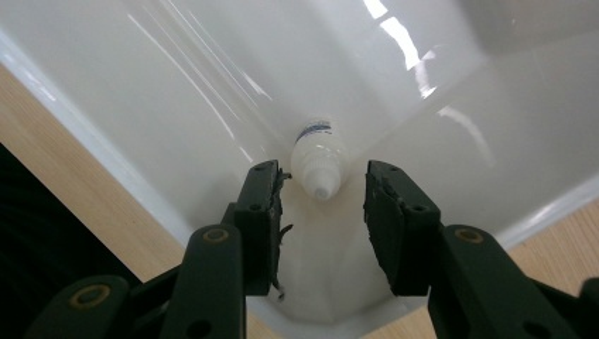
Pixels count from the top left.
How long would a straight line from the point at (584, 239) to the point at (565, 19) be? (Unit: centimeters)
That's roughly 15.4 centimeters.

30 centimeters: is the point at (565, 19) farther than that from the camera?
No

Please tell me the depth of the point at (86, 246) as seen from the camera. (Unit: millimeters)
It's about 353 millimeters away.

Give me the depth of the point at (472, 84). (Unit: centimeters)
About 17.5 centimeters.

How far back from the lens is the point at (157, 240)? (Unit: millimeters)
About 236 millimeters from the camera.

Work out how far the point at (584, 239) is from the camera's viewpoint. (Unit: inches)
8.3 inches or so.

